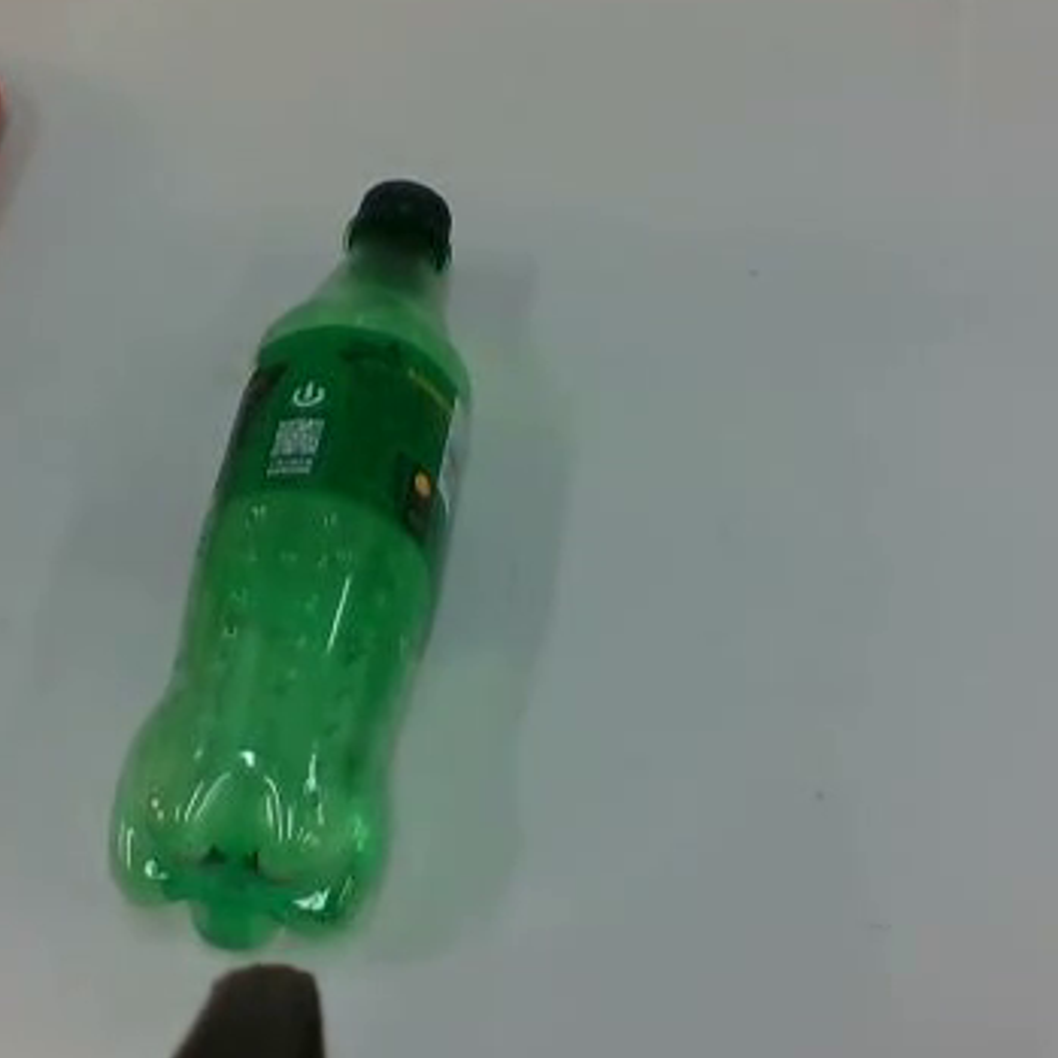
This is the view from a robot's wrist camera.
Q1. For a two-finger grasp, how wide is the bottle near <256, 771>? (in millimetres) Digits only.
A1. 59

